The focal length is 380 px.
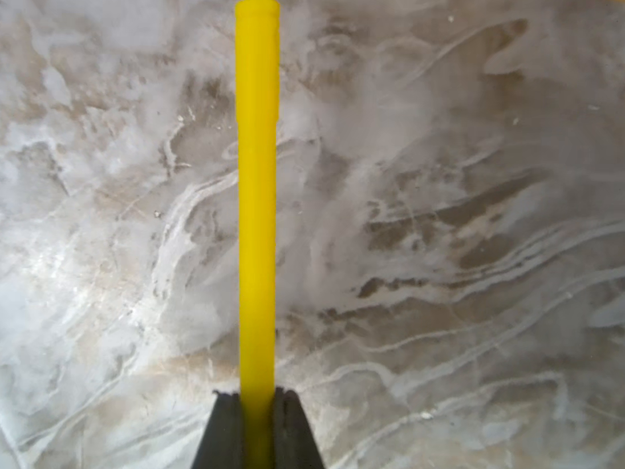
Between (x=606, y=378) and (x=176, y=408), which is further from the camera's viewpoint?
(x=606, y=378)

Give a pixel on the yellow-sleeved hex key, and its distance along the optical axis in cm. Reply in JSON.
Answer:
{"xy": [256, 180], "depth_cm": 7.5}

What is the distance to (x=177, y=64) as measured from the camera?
121 millimetres

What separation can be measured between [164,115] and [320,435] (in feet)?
0.40

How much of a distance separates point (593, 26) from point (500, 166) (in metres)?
0.06

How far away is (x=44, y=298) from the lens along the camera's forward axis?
126 mm

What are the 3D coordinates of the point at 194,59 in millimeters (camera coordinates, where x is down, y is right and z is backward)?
(-56, -41, -122)

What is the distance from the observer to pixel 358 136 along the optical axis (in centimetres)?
13.5

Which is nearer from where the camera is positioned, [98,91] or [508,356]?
[98,91]

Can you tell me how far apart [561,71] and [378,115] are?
66 mm

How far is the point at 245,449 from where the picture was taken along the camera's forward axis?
0.09m

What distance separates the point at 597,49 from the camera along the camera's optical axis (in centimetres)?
14.4

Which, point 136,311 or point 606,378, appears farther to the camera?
point 606,378

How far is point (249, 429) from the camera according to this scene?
84 mm

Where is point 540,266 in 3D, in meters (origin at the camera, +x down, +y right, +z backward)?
(0.010, 0.080, -0.153)

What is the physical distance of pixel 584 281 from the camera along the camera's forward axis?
0.16 metres

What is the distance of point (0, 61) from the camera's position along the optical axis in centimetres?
11.2

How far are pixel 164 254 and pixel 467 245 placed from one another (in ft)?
0.35
